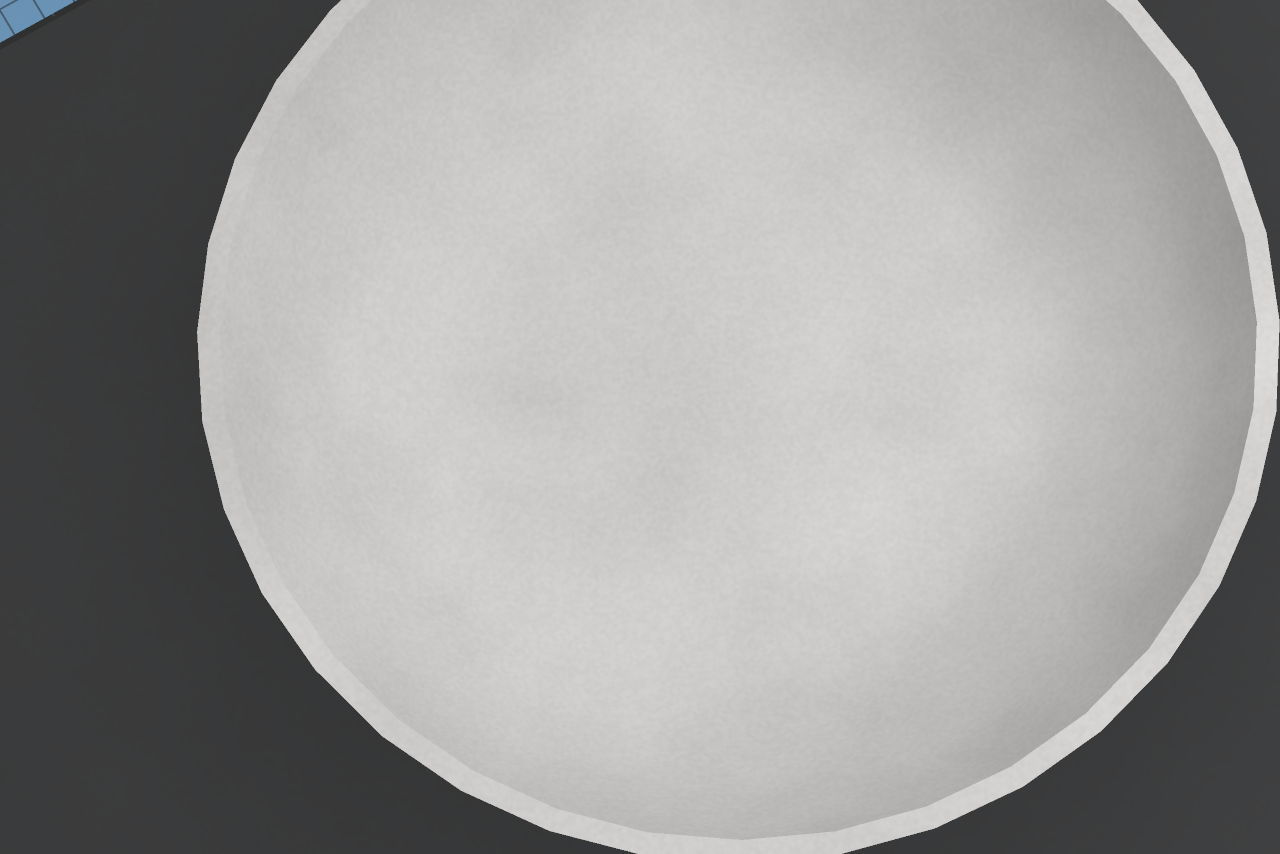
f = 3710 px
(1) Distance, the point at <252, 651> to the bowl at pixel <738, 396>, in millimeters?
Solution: Approx. 76 millimetres
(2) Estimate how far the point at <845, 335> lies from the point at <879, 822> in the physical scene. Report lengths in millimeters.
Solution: Approx. 77 millimetres
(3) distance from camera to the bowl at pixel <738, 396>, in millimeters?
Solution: Approx. 513 millimetres
